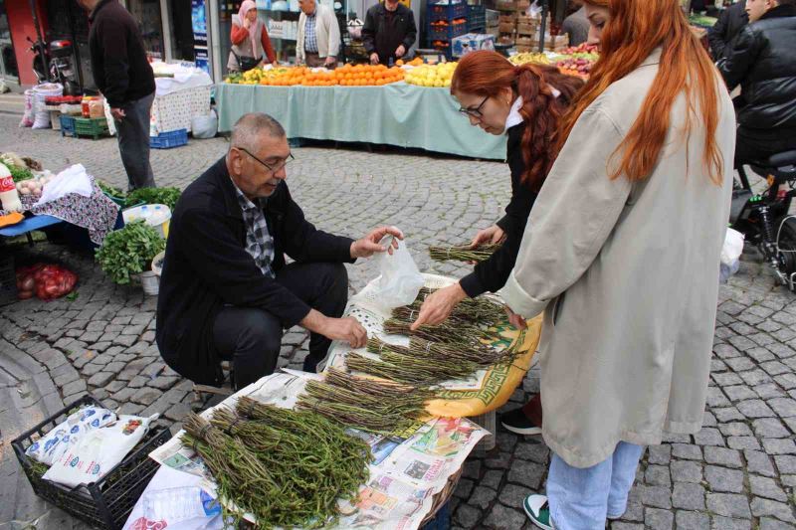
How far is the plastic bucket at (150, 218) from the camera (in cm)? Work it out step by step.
Edges: (122, 212), (168, 229)
Real size: about 38.6 cm
Size in pixels = sqrt((168 - 122)^2 + (229 - 212)^2) = 49 px
Focal length: about 610 px
Distance = focal length * real size / size in pixels = 610 * 38.6 / 49 = 480.5 cm
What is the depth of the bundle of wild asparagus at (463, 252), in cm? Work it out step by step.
Edges: (428, 252), (495, 251)
Real size: about 36.0 cm
Size in pixels = sqrt((495 - 428)^2 + (252 - 251)^2) = 67 px
Distance = focal length * real size / size in pixels = 610 * 36.0 / 67 = 327.8 cm
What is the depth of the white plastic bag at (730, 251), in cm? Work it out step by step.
Edges: (735, 229), (723, 282)
Real size: about 32.7 cm
Size in pixels = sqrt((735 - 723)^2 + (282 - 229)^2) = 54 px
Distance = focal length * real size / size in pixels = 610 * 32.7 / 54 = 369.4 cm
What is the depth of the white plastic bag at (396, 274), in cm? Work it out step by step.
Edges: (399, 240), (399, 307)
Real size: about 32.4 cm
Size in pixels = 307 - 240 = 67 px
Distance = focal length * real size / size in pixels = 610 * 32.4 / 67 = 295.0 cm
